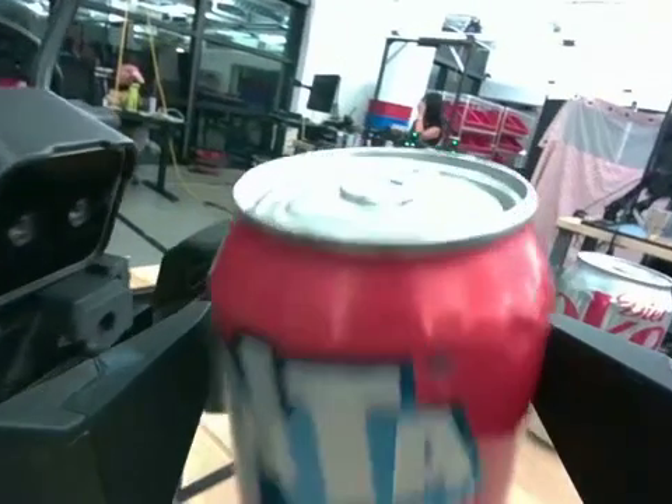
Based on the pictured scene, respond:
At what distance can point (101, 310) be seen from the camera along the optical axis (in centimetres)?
13.5

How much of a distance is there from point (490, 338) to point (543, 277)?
18mm

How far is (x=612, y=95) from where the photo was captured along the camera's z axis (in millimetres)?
4116

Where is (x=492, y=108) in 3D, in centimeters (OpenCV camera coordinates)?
(202.1, -185.8, 586.2)

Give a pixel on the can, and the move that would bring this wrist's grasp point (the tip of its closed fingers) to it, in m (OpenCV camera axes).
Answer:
[375,322], offset (-0.004, -0.007, -0.044)

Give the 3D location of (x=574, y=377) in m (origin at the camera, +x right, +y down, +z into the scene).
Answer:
(0.044, 0.023, 0.084)

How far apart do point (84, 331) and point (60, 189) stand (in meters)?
0.041

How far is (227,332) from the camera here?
76 mm

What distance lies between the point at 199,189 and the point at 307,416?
4.806 meters

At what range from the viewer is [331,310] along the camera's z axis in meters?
0.066

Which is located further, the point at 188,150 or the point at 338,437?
the point at 188,150

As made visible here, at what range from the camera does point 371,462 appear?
0.072m

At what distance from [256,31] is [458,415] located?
555.8 centimetres

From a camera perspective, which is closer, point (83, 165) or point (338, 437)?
point (338, 437)

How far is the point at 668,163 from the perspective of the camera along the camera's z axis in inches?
137.80

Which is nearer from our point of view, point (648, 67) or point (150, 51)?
point (648, 67)

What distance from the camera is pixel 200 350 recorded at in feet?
0.308

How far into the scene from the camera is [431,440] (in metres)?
0.071
